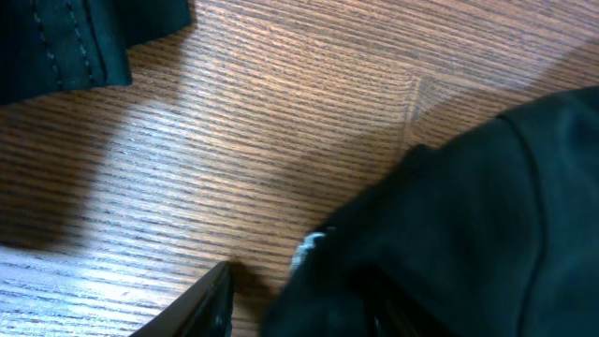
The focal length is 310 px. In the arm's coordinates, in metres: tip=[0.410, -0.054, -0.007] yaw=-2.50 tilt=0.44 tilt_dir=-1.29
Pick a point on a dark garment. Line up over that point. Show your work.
Dark garment: pixel (65, 36)
Spot straight below the gripper: (295, 272)
Error right in the image ≈ -0.053 m
Error up in the image ≈ 0.062 m
Image right, in the arm's axes = (cos(yaw), sin(yaw)) = (cos(-2.50), sin(-2.50)) = (-0.801, -0.598)
Image up, in the arm's axes = (-sin(yaw), cos(yaw)) = (0.598, -0.801)
Move = error right × image right + error up × image up = -0.053 × (-0.801, -0.598) + 0.062 × (0.598, -0.801) = (0.080, -0.018) m
New position = tip + move = (0.410, -0.054) + (0.080, -0.018) = (0.490, -0.072) m
Distance to move = √(0.080² + (-0.018)²) = 0.082 m
Already lined up (within 0.02 m)? 0.082 ≥ 0.02, so no
